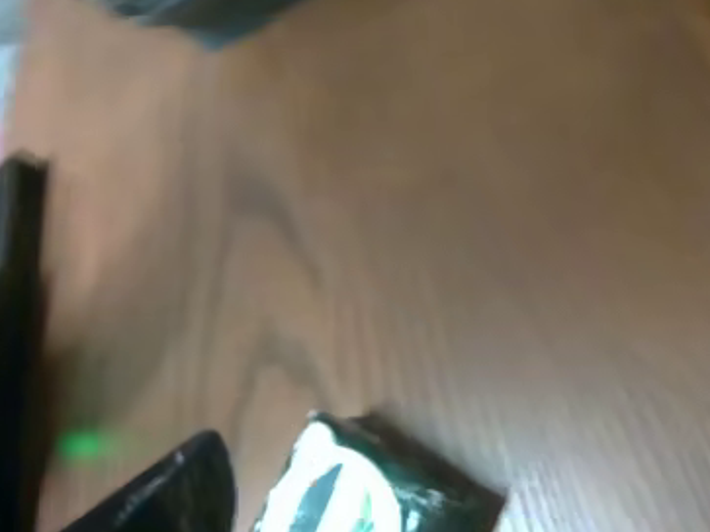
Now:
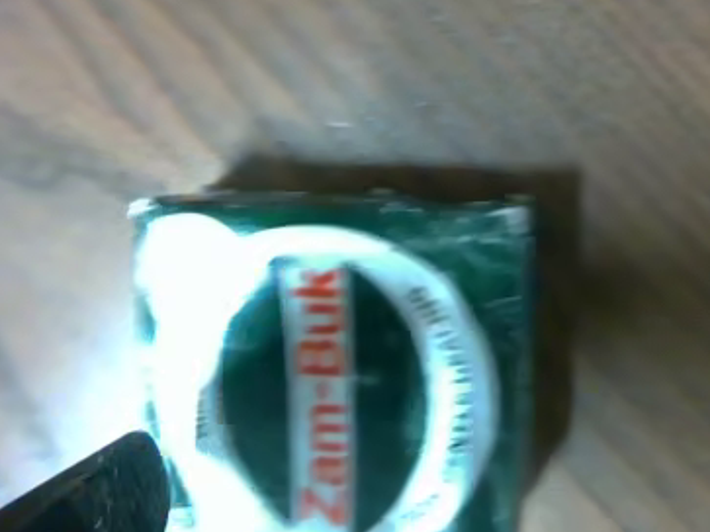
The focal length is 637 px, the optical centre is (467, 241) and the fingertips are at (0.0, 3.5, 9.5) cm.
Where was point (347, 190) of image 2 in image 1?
[397, 449]
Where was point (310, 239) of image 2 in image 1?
[357, 462]
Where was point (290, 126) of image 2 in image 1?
[397, 407]
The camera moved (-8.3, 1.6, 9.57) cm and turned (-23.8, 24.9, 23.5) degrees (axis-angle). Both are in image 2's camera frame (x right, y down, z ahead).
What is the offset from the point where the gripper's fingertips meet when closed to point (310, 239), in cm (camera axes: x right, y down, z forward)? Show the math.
In image 1: (357, 462)
Lens distortion: small
With the camera's turn undone = (357, 462) rotated by (23.8, -24.9, -23.5) degrees = (111, 293)
Shift in x = 111 - 310 = -199 px
Pixels from centre = 111 - 467 = -356 px
Depth = (focal length · move right - pixels from centre · move ahead) / shift = (637 · (-8.3) - (-356) · 9.57) / (-199) = (-5287.1 - (-3406.92)) / (-199) = -1880.18 / (-199) = 9.4 cm
Right of the camera = (x - centre x) · depth / focal length = (310 - 467) · 9.4 / 637 = -2.3 cm
Down from the camera = (y - centre y) · depth / focal length = (239 - 241) · 9.4 / 637 = 0.0 cm
Offset = (right, down, depth) - fingertips = (-2.3, 0.0, 9.4) - (0.0, 3.5, 9.5) = (-2.3, -3.5, -0.1) cm
If I closed now, would that point be between the fingertips? no
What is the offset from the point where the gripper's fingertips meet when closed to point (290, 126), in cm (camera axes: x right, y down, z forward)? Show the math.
In image 1: (397, 407)
Lens distortion: small
With the camera's turn undone = (397, 407) rotated by (23.8, -24.9, -23.5) degrees = (122, 223)
Shift in x = 122 - 290 = -168 px
Pixels from centre = 122 - 467 = -345 px
Depth = (focal length · move right - pixels from centre · move ahead) / shift = (637 · (-8.3) - (-345) · 9.57) / (-168) = (-5287.1 - (-3301.65)) / (-168) = -1985.45 / (-168) = 11.8 cm
Right of the camera = (x - centre x) · depth / focal length = (290 - 467) · 11.8 / 637 = -3.3 cm
Down from the camera = (y - centre y) · depth / focal length = (126 - 241) · 11.8 / 637 = -2.1 cm
Offset = (right, down, depth) - fingertips = (-3.3, -2.1, 11.8) - (0.0, 3.5, 9.5) = (-3.3, -5.6, 2.3) cm
If I closed now, would that point be between the fingertips? no
